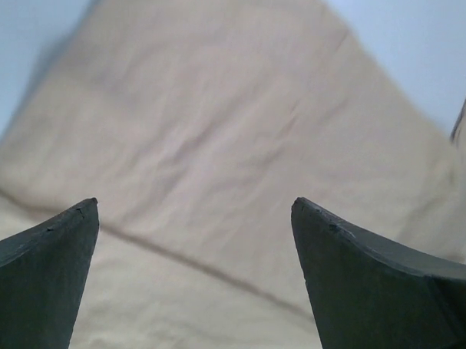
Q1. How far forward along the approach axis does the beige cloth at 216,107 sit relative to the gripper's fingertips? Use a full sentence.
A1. Along the tool axis, the beige cloth at 216,107 sits beyond the tool tip by 12.5 centimeters.

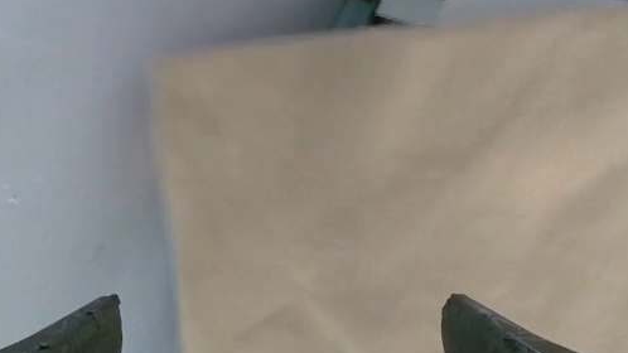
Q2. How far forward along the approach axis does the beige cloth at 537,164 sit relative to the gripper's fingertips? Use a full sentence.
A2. Along the tool axis, the beige cloth at 537,164 sits beyond the tool tip by 10.3 centimeters.

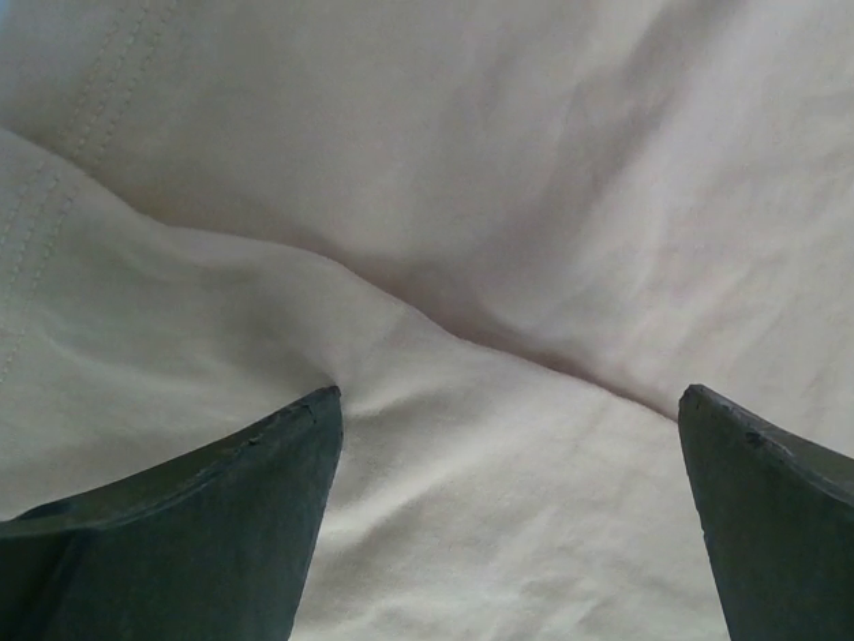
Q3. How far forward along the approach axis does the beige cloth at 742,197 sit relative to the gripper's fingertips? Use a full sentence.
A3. Along the tool axis, the beige cloth at 742,197 sits beyond the tool tip by 5.5 centimeters.

